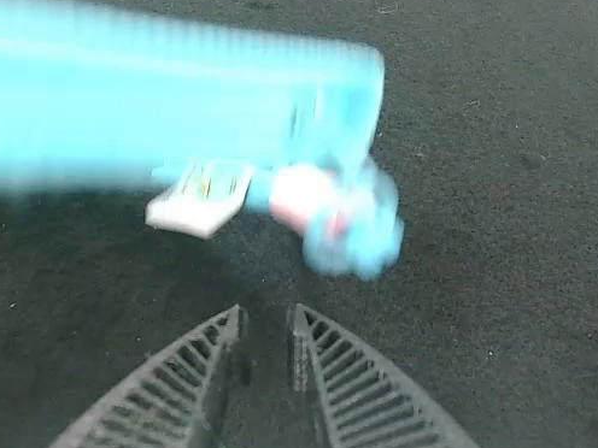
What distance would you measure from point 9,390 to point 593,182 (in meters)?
0.249

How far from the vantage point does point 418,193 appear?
0.238 metres

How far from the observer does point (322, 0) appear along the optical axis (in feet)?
1.017

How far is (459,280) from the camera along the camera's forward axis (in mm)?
215

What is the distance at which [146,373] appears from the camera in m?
0.104

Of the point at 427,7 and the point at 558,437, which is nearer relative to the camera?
the point at 558,437

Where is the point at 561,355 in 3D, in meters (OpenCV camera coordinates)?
(0.095, 0.048, 0.200)

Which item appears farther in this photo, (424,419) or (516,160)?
(516,160)

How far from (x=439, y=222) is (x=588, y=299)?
2.49 inches

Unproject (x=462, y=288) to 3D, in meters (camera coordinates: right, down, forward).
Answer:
(0.063, 0.025, 0.213)

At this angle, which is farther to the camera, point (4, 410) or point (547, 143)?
point (547, 143)

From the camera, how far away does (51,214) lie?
218 mm

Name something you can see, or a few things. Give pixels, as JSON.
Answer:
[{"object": "small white tag", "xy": [195, 204]}]

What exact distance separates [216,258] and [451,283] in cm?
9.2

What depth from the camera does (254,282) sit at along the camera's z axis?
0.682ft

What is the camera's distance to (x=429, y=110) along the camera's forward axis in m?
0.268

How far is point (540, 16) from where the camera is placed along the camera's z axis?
0.315m

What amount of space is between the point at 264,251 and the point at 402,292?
56 millimetres
